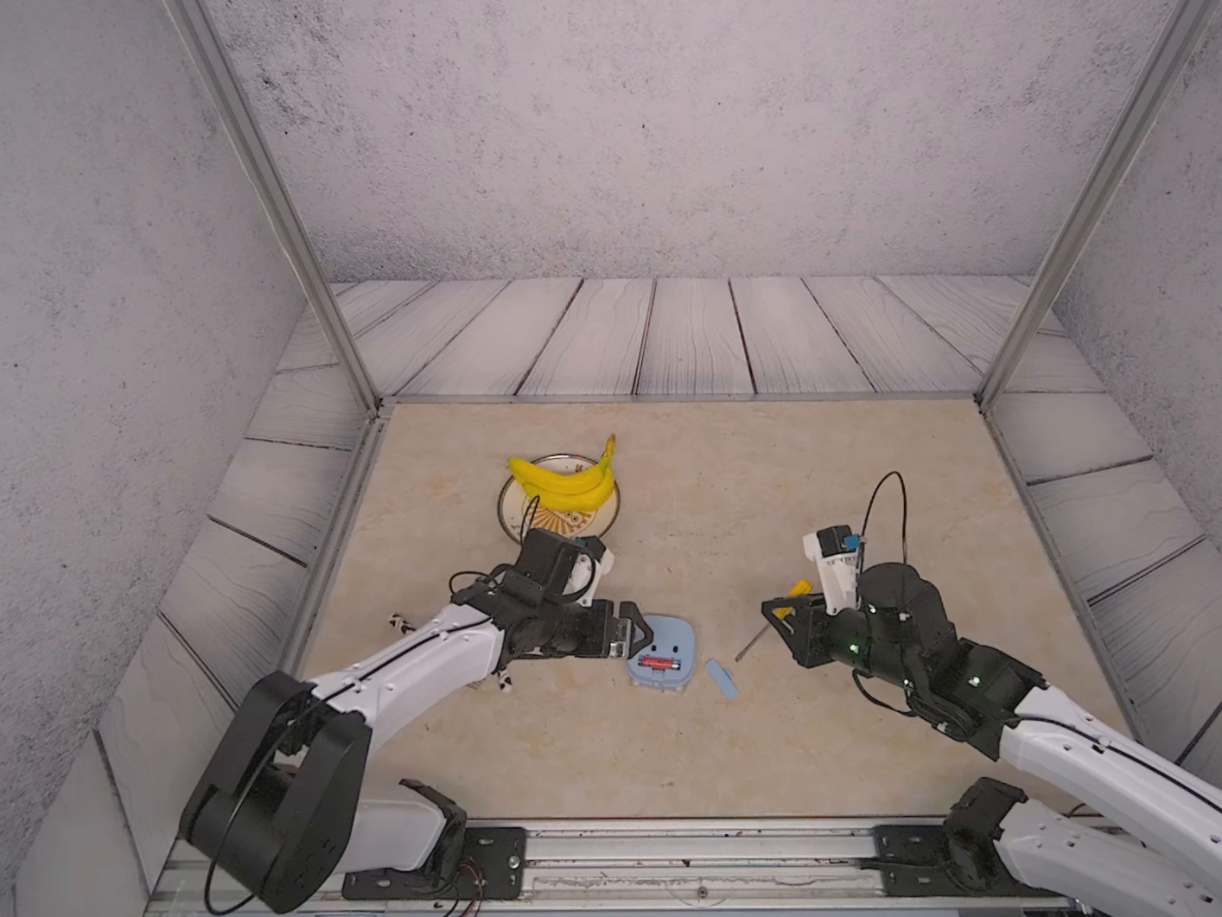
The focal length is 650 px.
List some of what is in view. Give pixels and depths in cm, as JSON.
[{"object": "yellow banana bunch", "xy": [577, 491], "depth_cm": 104.1}, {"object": "aluminium front rail", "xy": [835, 869], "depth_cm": 75.0}]
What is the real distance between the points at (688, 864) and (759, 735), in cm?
17.0
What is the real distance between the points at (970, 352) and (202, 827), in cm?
125.1
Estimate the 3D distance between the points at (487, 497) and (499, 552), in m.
0.111
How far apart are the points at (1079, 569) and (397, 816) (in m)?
1.010
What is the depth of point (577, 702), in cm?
87.2
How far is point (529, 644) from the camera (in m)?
0.668
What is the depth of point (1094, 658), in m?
0.936
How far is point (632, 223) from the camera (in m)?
1.010
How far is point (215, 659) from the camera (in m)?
0.828
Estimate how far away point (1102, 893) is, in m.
0.547
